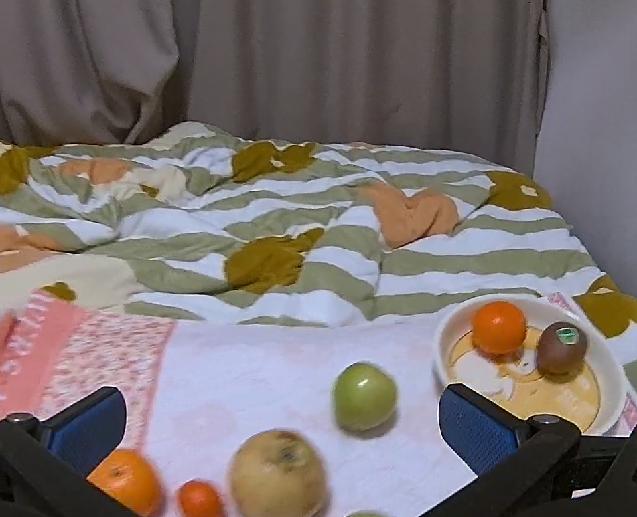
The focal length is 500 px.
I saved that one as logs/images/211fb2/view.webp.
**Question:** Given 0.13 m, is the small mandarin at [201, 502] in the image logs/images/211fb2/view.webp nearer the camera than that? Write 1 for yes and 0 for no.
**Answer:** 0

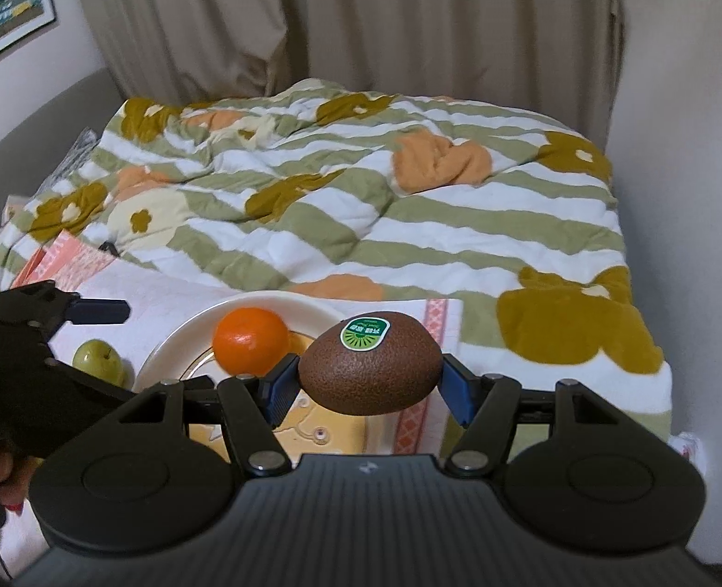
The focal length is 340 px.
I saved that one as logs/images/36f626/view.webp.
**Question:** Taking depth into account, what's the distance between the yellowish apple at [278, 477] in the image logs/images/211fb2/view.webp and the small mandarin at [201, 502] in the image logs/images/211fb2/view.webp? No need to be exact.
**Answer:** About 0.06 m.

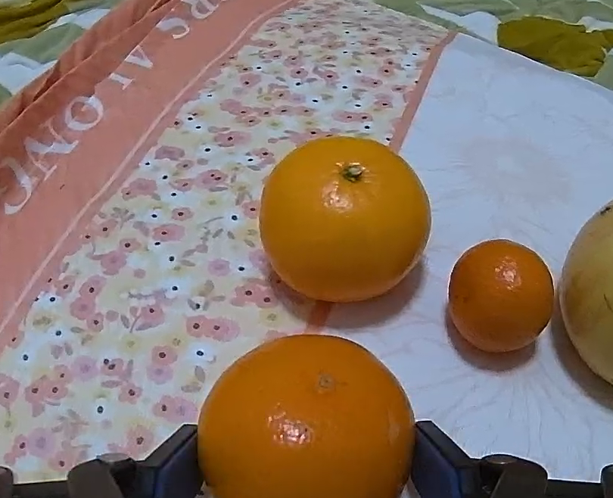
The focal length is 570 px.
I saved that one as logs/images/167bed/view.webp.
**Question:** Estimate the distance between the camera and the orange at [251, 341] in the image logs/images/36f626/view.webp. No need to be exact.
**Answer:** 0.23 m.

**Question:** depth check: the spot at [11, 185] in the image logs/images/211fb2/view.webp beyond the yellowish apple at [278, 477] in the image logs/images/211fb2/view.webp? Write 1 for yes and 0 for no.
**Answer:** 1

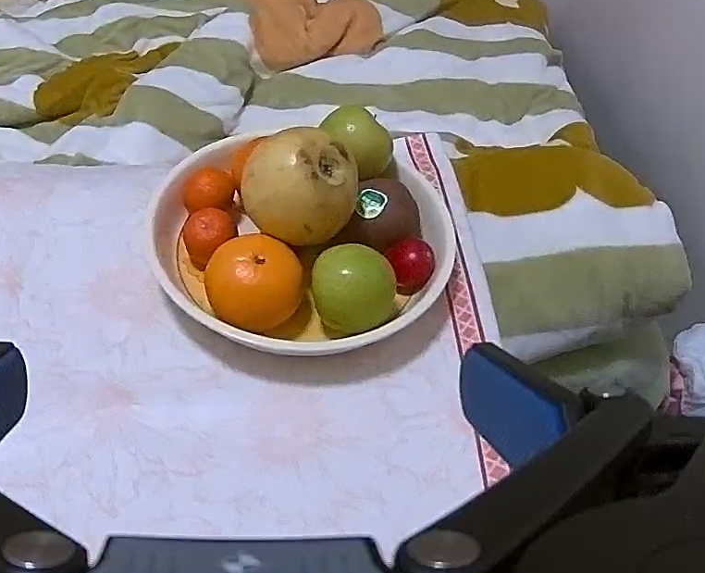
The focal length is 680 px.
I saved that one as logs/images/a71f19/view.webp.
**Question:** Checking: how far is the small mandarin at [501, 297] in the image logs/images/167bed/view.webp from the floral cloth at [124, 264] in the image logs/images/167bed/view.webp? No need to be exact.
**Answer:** Just about 0.14 m.

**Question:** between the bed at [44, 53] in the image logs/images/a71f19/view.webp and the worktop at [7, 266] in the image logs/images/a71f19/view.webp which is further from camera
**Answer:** The bed is further.

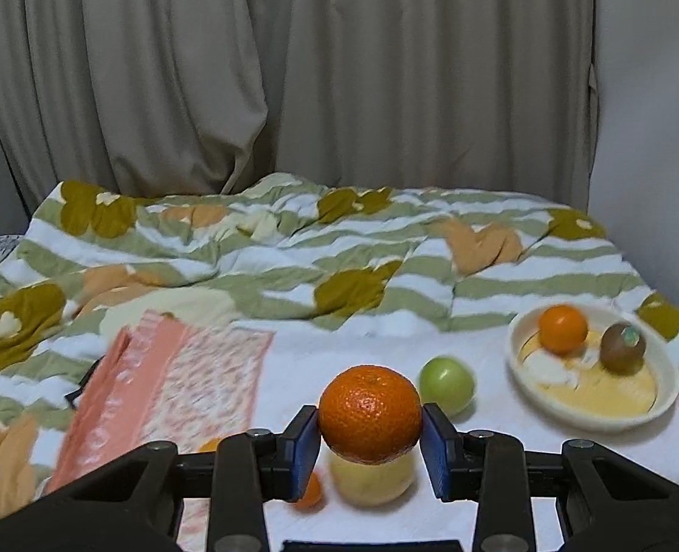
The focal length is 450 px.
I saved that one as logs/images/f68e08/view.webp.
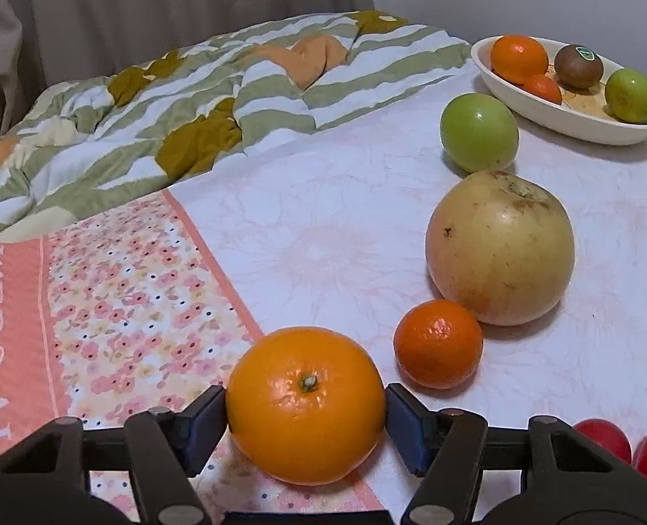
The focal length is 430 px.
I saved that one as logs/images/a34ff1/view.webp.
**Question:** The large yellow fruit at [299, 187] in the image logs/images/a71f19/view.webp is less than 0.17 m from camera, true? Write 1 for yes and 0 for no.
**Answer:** 0

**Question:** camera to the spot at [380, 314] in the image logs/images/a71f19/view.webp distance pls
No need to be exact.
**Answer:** I'd estimate 0.40 m.

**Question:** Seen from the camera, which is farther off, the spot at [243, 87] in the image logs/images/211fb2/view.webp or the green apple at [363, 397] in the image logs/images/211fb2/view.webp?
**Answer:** The spot at [243, 87] in the image logs/images/211fb2/view.webp, by depth.

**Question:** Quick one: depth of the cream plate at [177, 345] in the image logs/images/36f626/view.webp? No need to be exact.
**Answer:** Estimated at 0.25 m.

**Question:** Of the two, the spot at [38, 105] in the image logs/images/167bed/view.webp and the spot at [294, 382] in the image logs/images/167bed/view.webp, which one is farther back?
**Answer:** I'd go with the spot at [38, 105] in the image logs/images/167bed/view.webp.

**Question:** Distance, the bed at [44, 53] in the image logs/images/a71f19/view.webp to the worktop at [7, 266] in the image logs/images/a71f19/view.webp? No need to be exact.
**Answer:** About 0.60 m apart.

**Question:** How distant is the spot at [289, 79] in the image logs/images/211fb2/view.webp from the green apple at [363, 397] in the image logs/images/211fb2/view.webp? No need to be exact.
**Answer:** Straight line: 1.25 m.

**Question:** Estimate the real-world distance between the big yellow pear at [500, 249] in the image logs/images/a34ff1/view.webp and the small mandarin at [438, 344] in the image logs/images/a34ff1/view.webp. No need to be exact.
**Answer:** Best guess: 0.05 m.

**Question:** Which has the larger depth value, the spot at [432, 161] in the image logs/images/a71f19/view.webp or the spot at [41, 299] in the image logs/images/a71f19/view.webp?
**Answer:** It would be the spot at [432, 161] in the image logs/images/a71f19/view.webp.

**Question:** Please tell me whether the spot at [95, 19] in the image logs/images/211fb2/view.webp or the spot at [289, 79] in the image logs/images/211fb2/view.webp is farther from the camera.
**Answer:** That would be the spot at [289, 79] in the image logs/images/211fb2/view.webp.

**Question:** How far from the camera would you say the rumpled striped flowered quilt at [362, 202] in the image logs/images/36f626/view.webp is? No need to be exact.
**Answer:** 0.63 m from the camera.

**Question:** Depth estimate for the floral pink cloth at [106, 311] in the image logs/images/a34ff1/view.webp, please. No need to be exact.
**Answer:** Maybe 0.22 m.

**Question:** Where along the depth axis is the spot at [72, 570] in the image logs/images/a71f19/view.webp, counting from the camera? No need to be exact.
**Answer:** Roughly 0.06 m from the viewpoint.

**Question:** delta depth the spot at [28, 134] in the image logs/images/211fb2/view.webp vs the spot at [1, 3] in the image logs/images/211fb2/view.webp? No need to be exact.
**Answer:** Something like 0.23 m.

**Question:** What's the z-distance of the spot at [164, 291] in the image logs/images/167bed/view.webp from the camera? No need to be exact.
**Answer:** Approximately 0.21 m.

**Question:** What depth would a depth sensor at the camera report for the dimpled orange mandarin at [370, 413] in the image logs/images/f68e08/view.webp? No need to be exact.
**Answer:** 0.13 m.

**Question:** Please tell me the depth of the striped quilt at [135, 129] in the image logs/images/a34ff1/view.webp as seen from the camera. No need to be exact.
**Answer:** Close to 0.76 m.

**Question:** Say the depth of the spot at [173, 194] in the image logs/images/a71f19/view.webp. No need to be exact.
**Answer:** It's 0.46 m away.

